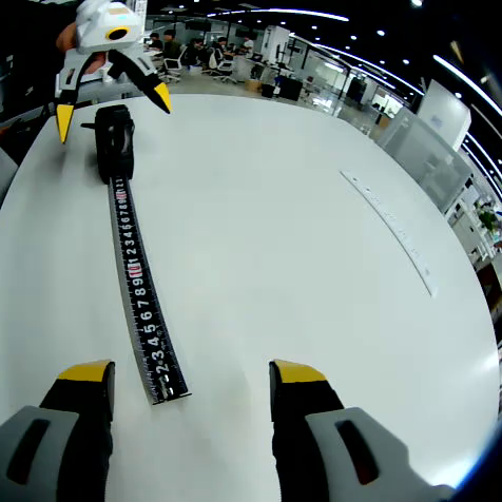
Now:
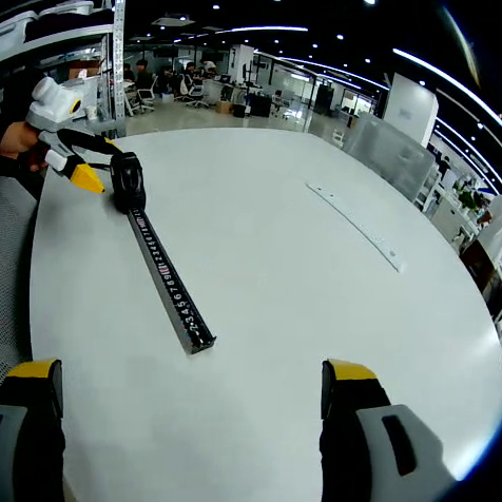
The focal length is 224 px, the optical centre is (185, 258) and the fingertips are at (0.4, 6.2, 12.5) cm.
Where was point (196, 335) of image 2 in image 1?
[164, 383]
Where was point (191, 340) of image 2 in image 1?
[155, 387]
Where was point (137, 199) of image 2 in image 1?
[123, 165]
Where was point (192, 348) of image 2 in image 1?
[156, 398]
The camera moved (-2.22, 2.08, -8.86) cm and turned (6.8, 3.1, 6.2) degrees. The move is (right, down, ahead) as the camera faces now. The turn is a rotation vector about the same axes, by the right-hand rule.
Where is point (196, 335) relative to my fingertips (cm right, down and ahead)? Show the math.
Same point in image 1: (164, 383)
Lens distortion: too large to triangulate
Depth by eye ≈ 20.8 cm
Right of the camera ≈ 1.1 cm
Down from the camera ≈ 7.5 cm
Offset = (right, down, depth) − fingertips = (1.1, 7.5, 20.8) − (0.4, 6.2, 12.5) = (0.7, 1.3, 8.3) cm
Would closing now pinch that exact spot? no
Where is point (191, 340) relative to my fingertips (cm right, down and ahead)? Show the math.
Same point in image 1: (155, 387)
Lens distortion: too large to triangulate
Depth by eye ≈ 20.5 cm
Right of the camera ≈ 0.6 cm
Down from the camera ≈ 7.8 cm
Offset = (right, down, depth) − fingertips = (0.6, 7.8, 20.5) − (0.4, 6.2, 12.5) = (0.2, 1.6, 8.0) cm
Would closing now pinch that exact spot? no
